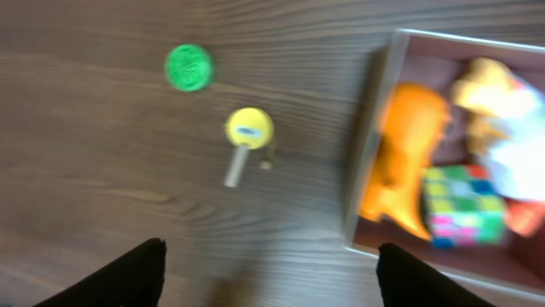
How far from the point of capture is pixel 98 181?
0.396 m

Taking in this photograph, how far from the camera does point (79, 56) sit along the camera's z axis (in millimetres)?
362

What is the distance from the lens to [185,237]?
1.274ft

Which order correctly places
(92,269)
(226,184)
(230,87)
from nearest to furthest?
(230,87) < (226,184) < (92,269)

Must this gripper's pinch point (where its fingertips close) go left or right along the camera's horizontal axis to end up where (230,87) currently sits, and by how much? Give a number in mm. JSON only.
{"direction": "left", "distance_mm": 51}

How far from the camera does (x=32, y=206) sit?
42.8 cm

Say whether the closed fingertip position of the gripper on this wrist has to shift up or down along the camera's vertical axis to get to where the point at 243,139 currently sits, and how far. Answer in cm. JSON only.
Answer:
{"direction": "up", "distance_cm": 5.1}

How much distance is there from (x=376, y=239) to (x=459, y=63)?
200 millimetres

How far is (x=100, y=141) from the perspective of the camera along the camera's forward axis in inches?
15.02

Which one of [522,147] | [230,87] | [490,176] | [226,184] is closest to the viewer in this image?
[522,147]

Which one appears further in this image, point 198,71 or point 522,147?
point 198,71

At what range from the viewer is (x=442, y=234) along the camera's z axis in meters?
0.265

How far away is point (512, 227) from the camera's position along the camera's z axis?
263 mm

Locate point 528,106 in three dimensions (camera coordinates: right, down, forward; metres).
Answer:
(0.218, -0.041, 0.235)

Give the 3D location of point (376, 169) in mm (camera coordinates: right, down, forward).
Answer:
(98, 14, 264)

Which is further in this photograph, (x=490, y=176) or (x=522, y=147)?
(x=490, y=176)

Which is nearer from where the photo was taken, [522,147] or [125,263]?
[125,263]

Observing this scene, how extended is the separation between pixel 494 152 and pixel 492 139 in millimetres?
12

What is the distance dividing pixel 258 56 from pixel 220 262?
278mm

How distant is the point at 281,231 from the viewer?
1.182ft

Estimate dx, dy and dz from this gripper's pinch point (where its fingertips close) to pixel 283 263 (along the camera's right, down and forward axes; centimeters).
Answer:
(1.5, 11.1, 27.3)

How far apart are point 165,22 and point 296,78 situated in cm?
17.4

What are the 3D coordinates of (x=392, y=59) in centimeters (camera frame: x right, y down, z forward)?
(12.5, -9.9, 28.8)

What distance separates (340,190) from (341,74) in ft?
0.445

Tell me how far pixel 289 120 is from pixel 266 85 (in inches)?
1.91

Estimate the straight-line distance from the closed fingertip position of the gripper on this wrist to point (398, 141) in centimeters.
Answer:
20.1

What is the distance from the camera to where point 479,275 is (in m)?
0.251
